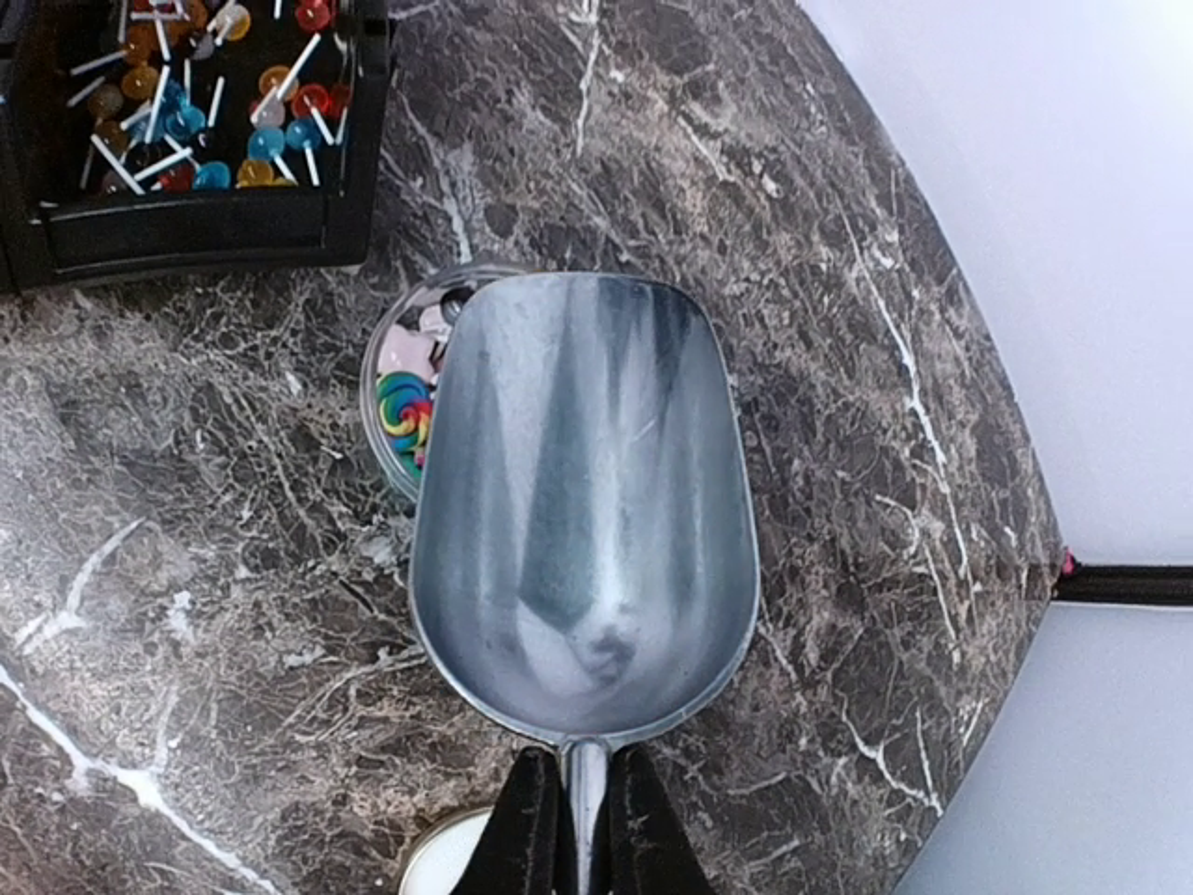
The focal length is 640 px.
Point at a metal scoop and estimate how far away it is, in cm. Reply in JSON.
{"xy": [586, 560], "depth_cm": 11.1}
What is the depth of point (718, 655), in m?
0.10
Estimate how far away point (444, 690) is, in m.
0.23
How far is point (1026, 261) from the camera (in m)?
0.41
